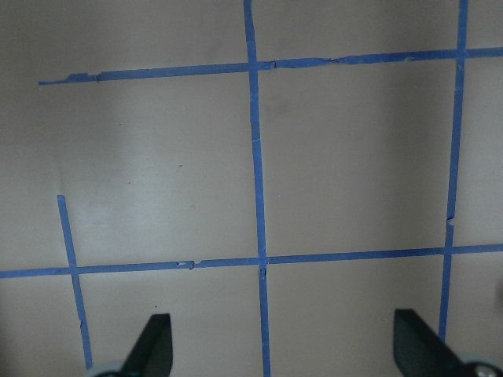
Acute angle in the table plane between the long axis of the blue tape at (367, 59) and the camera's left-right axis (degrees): 4°
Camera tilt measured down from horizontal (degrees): 77°
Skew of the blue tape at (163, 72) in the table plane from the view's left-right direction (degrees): 3°
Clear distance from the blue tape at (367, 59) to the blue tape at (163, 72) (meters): 0.025 m
